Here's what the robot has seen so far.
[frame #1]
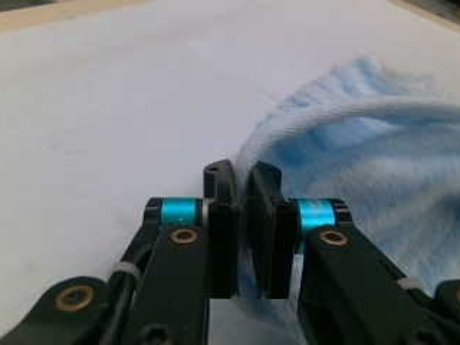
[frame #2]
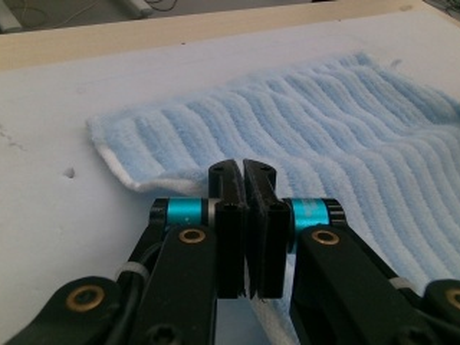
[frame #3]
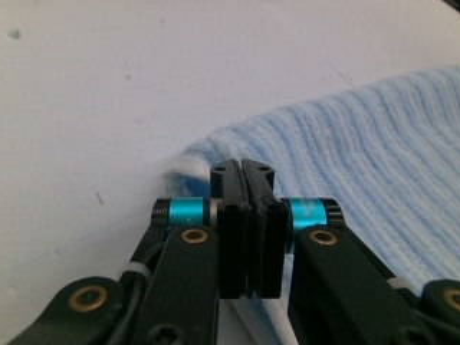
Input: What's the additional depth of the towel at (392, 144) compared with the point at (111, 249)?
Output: 8.6 centimeters.
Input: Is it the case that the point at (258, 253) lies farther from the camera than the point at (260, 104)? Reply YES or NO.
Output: NO.
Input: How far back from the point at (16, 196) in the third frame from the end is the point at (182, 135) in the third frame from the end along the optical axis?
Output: 5.0 centimeters.
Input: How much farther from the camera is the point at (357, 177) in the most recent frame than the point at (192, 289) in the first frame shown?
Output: 11.1 centimeters.
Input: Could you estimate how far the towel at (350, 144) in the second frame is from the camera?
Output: 20.8 centimeters.
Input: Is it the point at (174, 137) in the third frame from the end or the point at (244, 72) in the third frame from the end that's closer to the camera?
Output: The point at (174, 137) in the third frame from the end.
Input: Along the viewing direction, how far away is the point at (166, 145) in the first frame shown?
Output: 18.7 centimeters.
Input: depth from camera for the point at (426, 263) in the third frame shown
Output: 13.8 centimeters.
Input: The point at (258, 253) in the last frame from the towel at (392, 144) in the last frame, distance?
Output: 14.7 centimeters.
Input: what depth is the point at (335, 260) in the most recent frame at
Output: 6.5 centimeters.
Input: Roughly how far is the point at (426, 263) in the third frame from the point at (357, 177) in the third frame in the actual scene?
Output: 4.9 centimeters.
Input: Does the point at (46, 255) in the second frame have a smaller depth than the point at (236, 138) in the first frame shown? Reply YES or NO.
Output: YES.
